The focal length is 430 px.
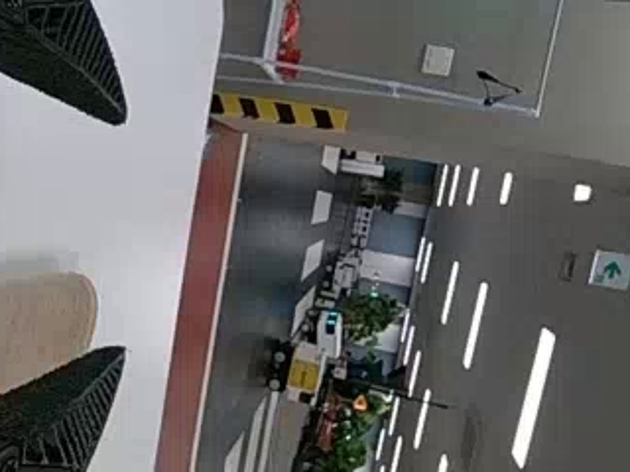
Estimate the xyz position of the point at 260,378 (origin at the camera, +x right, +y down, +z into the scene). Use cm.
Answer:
(-67.0, 175.6, 522.0)

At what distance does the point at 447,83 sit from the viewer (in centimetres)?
195.9

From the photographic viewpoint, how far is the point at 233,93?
6.917 ft

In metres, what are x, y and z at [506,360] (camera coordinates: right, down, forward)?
(2.125, 1.389, 4.805)

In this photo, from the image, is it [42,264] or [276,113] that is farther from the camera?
[276,113]

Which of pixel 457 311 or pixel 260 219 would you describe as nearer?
pixel 260 219

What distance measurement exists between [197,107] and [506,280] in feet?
18.036

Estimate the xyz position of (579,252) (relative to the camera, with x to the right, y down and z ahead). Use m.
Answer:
(2.191, 0.139, 3.602)

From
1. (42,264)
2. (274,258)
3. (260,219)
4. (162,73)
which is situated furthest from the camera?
(274,258)

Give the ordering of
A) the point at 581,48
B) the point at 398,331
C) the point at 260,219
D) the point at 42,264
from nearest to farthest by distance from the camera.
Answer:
the point at 42,264 → the point at 581,48 → the point at 260,219 → the point at 398,331

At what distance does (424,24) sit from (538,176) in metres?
1.117

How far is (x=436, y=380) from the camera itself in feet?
27.235

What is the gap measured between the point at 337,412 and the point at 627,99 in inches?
447.64

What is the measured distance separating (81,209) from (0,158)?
0.293 feet

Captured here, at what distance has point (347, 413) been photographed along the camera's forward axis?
463.87 inches

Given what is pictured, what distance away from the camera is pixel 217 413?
3779 millimetres

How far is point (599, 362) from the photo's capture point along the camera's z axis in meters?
2.998

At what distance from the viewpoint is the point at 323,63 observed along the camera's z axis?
2.040 m

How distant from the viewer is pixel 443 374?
25.577 feet

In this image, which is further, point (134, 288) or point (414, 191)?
point (414, 191)

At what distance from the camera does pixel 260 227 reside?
4004mm

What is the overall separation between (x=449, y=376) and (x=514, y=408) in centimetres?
307.9

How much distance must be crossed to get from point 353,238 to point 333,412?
5.157 m
